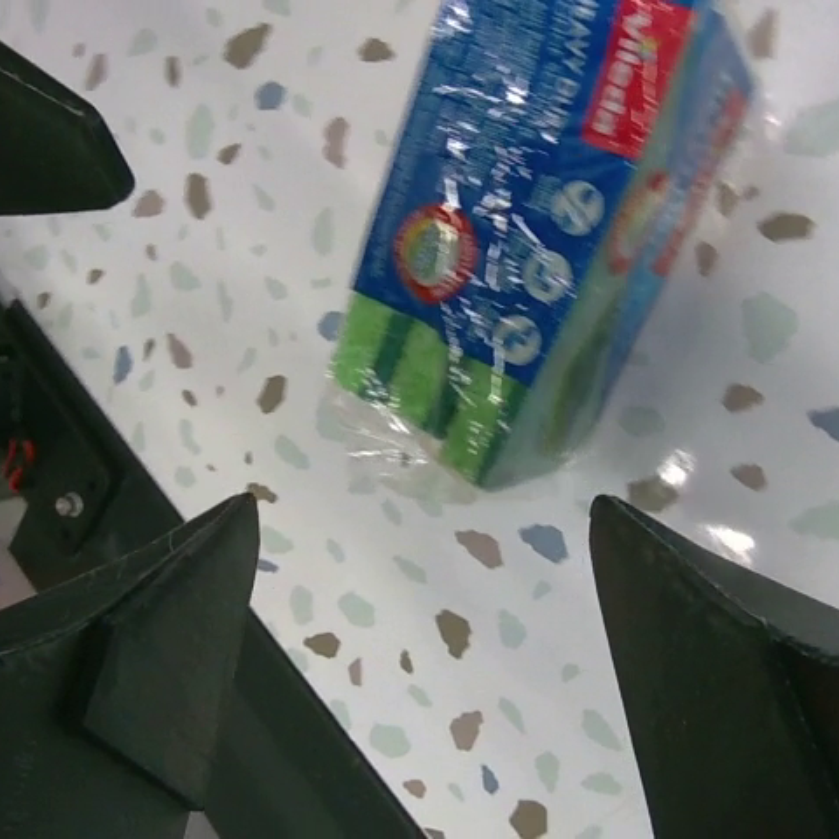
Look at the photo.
### In order to align with the green-blue sponge pack, should the arm translate left or right?
Right

### How big is the sideways gap from the hand to the red label located at (649, 27), and which way, in m? Roughly is fine.
Right 0.05 m

### 0.094 m forward along the gripper axis — would that still leave it short of the red label located at (649, 27)? Reply YES or NO.
NO

### From this vantage point, how far off is the green-blue sponge pack, in m? Roughly is fine.
0.15 m

